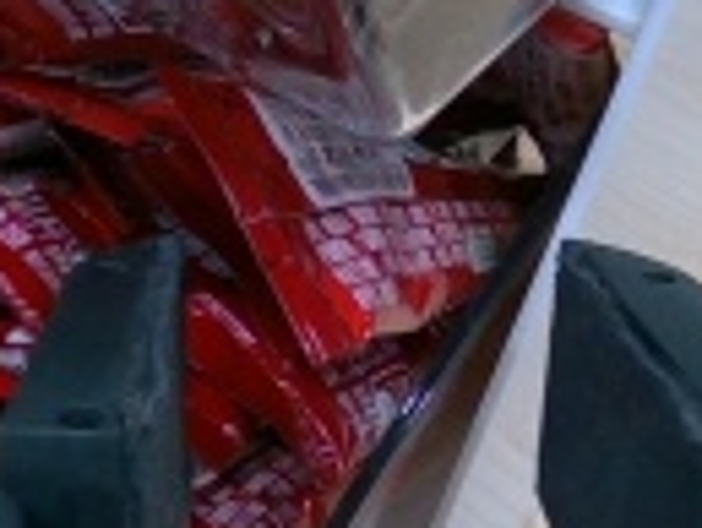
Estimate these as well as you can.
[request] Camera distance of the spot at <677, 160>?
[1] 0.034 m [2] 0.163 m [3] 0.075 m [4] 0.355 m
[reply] 2
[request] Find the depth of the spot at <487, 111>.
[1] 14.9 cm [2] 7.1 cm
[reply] 1
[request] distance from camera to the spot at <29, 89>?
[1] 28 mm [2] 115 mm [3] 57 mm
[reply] 2
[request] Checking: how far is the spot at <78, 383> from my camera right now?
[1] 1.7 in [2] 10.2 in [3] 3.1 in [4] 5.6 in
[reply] 3
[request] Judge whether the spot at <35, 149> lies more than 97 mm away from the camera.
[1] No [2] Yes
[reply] 2
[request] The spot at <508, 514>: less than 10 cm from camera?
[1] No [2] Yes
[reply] 1
